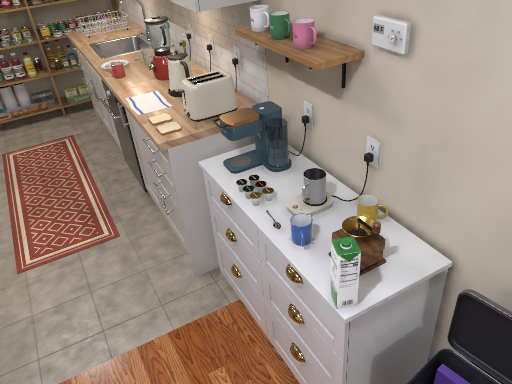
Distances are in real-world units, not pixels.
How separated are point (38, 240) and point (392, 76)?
2619 millimetres

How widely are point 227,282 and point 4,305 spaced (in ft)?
4.280

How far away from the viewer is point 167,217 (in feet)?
9.283

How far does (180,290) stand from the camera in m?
2.570

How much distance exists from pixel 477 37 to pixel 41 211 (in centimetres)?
315.9

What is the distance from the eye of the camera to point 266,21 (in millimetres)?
1840

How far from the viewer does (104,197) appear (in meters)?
3.456

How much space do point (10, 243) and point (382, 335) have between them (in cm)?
264.0

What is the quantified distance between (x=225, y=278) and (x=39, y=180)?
2.088 metres

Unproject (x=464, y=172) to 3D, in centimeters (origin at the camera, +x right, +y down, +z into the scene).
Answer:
(62.7, -5.9, 133.5)

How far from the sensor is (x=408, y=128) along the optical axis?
4.865 feet

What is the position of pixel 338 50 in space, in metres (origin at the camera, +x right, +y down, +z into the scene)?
(0.292, -0.501, 1.571)

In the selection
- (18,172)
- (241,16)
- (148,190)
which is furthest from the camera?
(18,172)

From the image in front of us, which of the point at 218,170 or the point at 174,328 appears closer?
the point at 218,170

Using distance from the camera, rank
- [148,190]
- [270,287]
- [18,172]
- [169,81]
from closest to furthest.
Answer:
[270,287], [169,81], [148,190], [18,172]

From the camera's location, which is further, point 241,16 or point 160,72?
point 160,72

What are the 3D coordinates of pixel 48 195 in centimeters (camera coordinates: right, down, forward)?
(-165.3, 2.8, 353.6)

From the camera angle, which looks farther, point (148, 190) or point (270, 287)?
point (148, 190)

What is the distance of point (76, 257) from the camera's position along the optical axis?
2888 mm

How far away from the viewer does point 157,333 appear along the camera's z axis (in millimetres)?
2328

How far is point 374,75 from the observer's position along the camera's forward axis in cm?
154.4

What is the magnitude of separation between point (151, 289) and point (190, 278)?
0.764 ft

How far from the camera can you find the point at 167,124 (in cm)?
227.6
